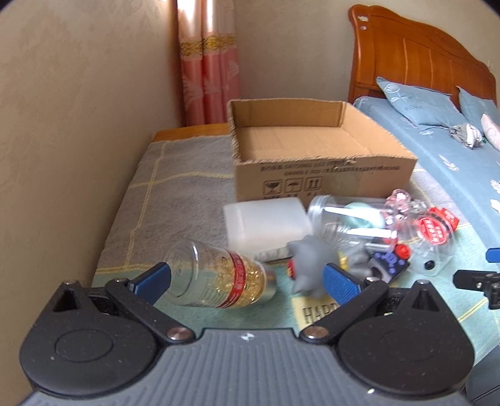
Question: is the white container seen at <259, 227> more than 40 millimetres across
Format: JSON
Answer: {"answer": true}

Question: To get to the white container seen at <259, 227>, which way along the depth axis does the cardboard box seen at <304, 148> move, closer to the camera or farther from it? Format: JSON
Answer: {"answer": "closer"}

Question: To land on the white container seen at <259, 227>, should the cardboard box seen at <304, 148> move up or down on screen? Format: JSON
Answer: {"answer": "down"}

